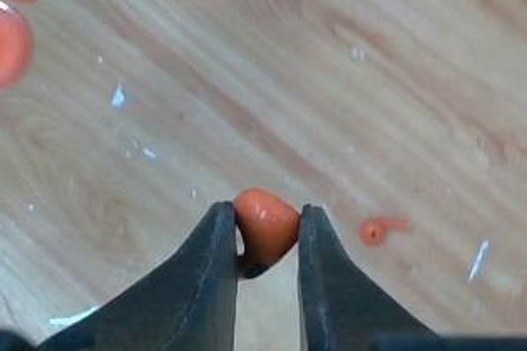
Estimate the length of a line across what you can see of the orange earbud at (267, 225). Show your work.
Actual span ≈ 1.6 cm
Endpoints: (265, 191), (271, 266)
Span in pixels = √((271 − 265)² + (266 − 191)²) = 75 px
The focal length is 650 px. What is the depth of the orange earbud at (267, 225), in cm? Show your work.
Depth = focal length × actual span ÷ span in pixels = 650 × 1.6 ÷ 75 = 13.9 cm
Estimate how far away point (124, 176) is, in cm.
40.9
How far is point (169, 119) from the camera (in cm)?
41.9
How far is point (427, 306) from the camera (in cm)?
40.7
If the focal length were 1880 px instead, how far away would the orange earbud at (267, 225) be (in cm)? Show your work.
Depth = focal length × actual span ÷ span in pixels = 1880 × 1.6 ÷ 75 = 40.1 cm
